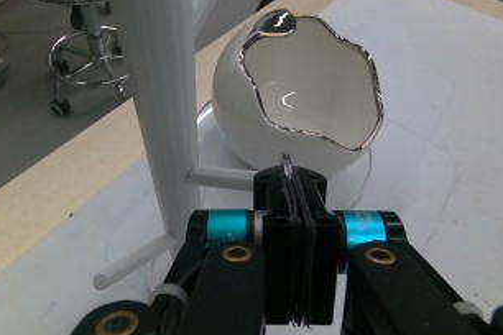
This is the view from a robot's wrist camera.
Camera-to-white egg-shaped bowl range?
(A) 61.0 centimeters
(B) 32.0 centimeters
(B)
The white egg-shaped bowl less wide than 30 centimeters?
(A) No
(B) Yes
(B)
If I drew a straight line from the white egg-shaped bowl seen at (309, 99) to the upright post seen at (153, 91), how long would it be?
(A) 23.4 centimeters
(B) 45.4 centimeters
(A)
